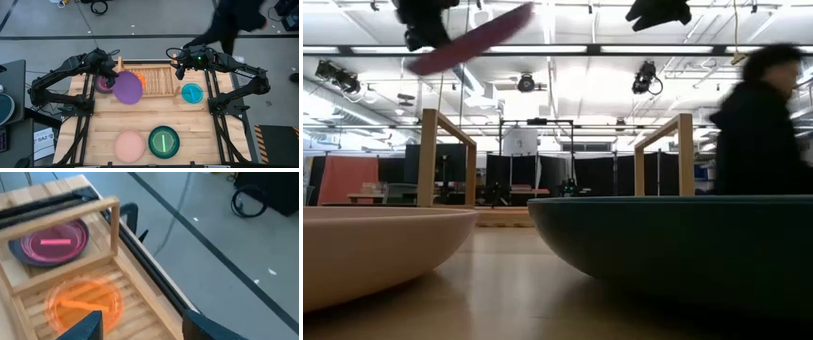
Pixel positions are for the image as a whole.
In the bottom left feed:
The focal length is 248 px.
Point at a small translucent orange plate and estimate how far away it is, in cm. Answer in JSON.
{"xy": [83, 303], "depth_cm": 52.3}
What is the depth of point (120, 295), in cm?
53.7
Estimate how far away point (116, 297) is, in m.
0.534
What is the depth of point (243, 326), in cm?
153.4
